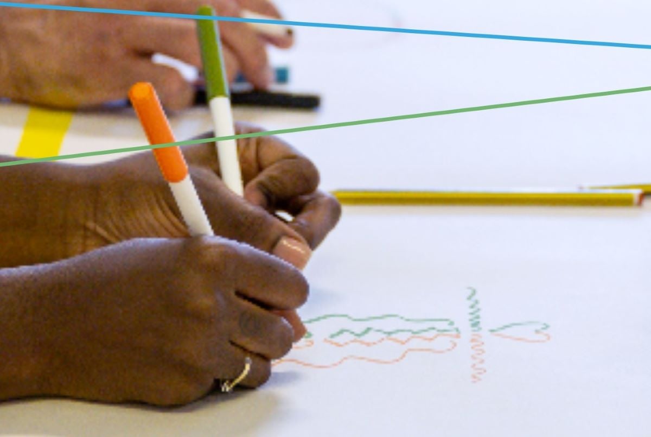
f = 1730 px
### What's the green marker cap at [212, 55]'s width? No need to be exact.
about 1 cm

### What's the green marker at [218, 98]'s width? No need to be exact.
about 1 cm

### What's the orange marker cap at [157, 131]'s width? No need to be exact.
about 1 cm

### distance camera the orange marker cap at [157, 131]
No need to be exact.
about 71 cm

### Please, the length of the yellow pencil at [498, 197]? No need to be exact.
about 18 cm

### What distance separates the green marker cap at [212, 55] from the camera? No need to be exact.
about 90 cm

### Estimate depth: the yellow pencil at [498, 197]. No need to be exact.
about 101 cm

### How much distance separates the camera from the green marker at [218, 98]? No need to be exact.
about 89 cm

